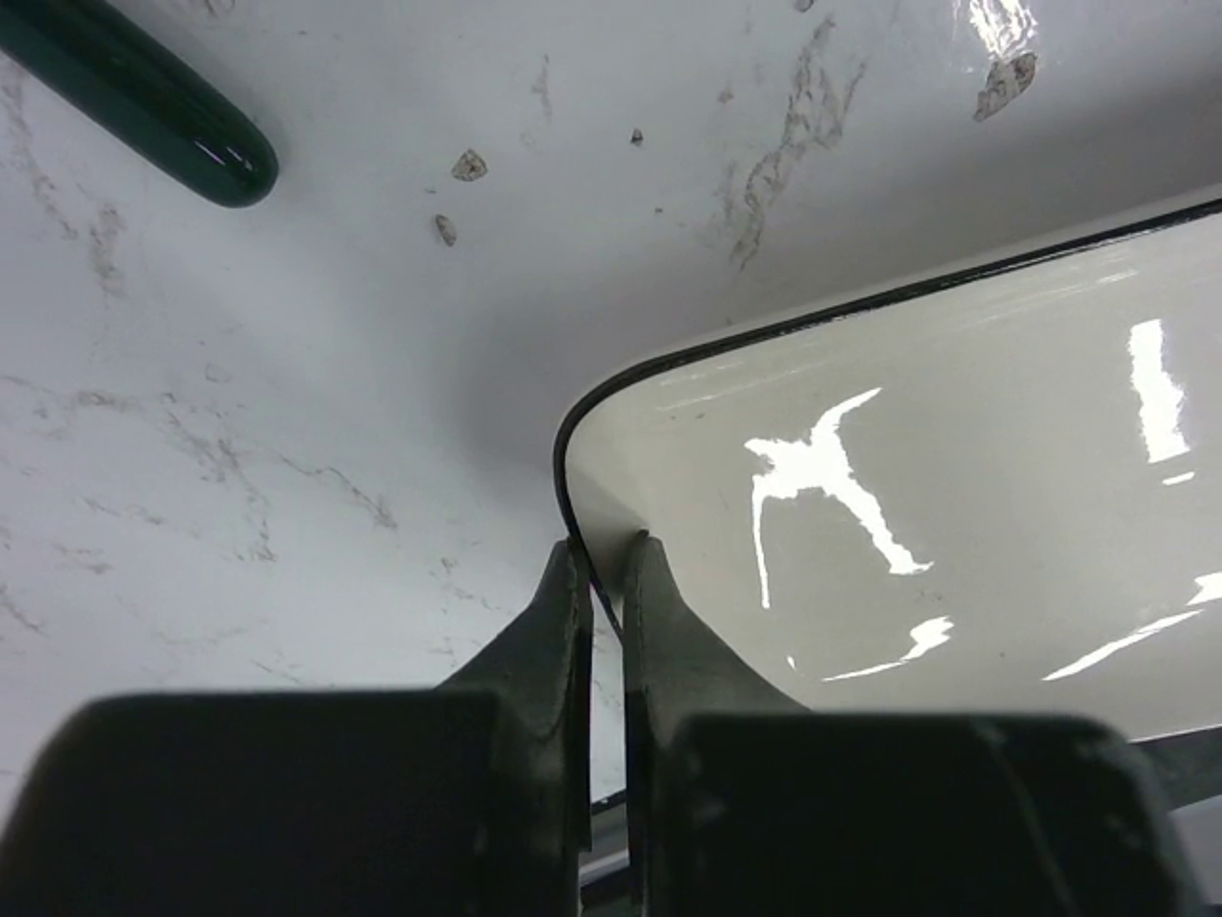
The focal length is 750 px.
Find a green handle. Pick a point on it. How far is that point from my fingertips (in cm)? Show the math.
Where the fingertips would meet: pixel (613, 555), depth: about 14.9 cm
Green handle: pixel (79, 46), depth: about 9.9 cm
Ahead = object depth - fingertip depth = 9.9 - 14.9 = -5.0 cm
Right of the fingertips: about -7.1 cm
Down from the fingertips: about -7.4 cm
Distance = sqrt(ahead^2 + right^2 + down^2) = sqrt((-5.0)^2 + (-7.1)^2 + (-7.4)^2) = 11.4 cm
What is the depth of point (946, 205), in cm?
13.0
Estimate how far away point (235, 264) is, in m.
0.128
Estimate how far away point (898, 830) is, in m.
0.031
